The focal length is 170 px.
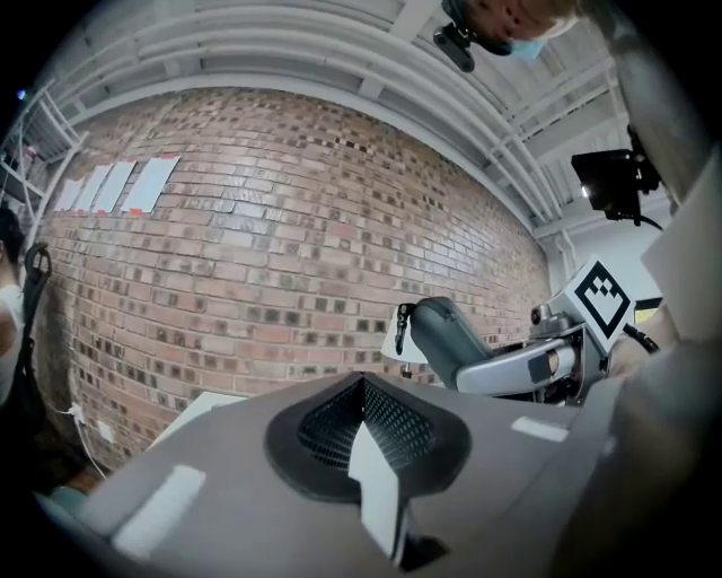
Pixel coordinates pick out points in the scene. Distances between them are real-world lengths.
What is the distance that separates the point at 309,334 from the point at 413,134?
1481 mm

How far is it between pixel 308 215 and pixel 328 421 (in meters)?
0.666

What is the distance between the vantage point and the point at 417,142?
3.202 ft

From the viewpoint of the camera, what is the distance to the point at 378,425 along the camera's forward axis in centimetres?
7.7

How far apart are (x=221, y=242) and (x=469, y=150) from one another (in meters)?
2.218

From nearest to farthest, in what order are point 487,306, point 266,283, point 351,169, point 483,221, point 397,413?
point 397,413 < point 266,283 < point 351,169 < point 487,306 < point 483,221

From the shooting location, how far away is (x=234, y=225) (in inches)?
19.50

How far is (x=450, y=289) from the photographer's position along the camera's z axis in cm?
84.1

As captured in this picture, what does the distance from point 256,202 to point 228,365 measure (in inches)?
22.63

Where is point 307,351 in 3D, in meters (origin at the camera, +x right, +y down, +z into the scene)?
(-0.180, 0.212, 0.541)

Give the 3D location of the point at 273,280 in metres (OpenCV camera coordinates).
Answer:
(-0.290, -0.028, 0.530)

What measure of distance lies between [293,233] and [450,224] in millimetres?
887

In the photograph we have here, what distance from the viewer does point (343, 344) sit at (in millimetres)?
591

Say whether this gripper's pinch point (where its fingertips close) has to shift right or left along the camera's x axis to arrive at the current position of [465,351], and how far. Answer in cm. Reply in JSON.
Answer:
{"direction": "right", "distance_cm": 9.6}

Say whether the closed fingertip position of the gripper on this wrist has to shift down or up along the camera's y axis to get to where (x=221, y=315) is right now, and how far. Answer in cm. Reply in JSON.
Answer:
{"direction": "down", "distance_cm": 3.2}

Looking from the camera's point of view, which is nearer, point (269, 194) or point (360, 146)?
point (269, 194)

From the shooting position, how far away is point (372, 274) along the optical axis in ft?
2.207

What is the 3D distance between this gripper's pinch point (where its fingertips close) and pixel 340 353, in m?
0.512

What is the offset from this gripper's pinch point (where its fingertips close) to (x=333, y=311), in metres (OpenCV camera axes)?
(-0.105, 0.025, 0.484)

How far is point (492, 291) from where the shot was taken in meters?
1.026

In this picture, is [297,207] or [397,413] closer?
[397,413]

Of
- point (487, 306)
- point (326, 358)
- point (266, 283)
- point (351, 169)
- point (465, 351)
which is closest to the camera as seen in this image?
point (465, 351)

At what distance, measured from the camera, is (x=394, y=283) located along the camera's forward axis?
2.319 ft

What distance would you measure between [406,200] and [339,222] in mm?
417

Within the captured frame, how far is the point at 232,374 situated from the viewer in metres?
0.437

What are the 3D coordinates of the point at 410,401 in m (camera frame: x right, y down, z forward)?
(0.021, 0.049, 0.064)
